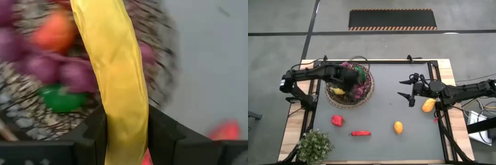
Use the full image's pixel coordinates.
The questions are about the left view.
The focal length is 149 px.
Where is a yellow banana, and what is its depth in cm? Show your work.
Location: (117, 68)
Edges: (98, 84), (143, 74)
Size in pixels = sqrt((143 - 98)**2 + (84 - 74)**2) = 46 px
True size ~ 2.7 cm
Distance from the camera = focal length * true size / size in pixels = 149 * 2.7 / 46 = 8.7 cm
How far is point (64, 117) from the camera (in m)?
0.334
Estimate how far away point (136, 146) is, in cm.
8.7
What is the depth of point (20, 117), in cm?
35.8
